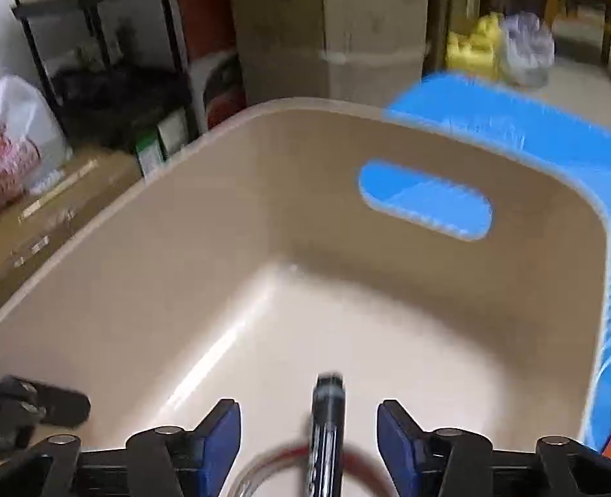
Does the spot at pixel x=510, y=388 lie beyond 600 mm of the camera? no
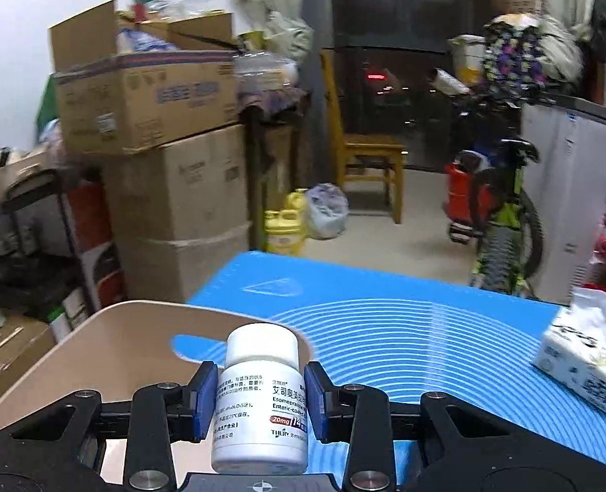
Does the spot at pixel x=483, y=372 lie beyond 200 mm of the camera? yes
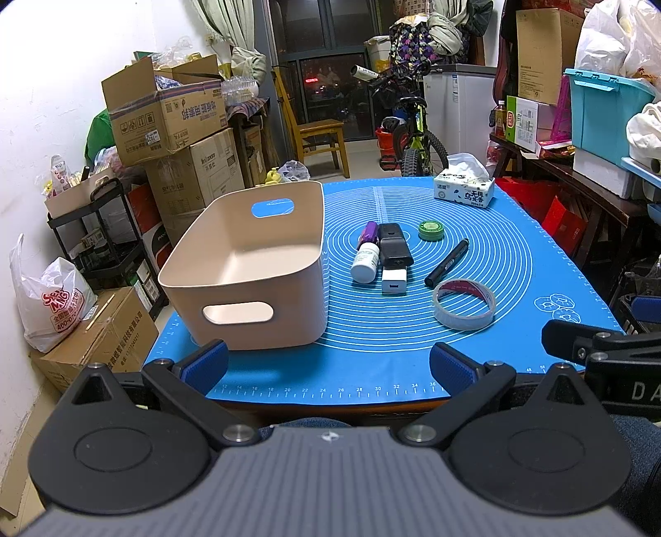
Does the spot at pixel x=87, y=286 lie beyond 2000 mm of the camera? no
